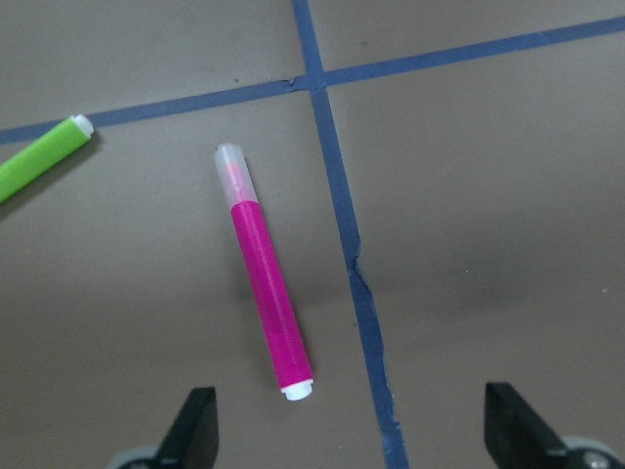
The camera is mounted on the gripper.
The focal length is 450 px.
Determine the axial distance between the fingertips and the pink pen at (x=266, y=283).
Roughly 5.3 centimeters ahead of the tips.
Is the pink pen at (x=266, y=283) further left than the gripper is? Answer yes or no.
Yes
